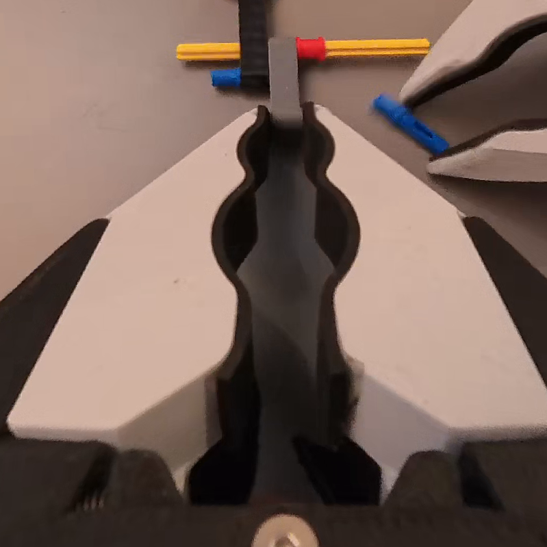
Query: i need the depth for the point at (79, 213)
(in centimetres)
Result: 14.8 cm
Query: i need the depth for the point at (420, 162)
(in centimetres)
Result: 15.2 cm
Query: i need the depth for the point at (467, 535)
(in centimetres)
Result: 5.5 cm
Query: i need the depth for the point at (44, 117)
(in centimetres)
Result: 14.8 cm
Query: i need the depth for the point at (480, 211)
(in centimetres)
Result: 15.2 cm
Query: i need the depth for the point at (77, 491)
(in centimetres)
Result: 6.4 cm
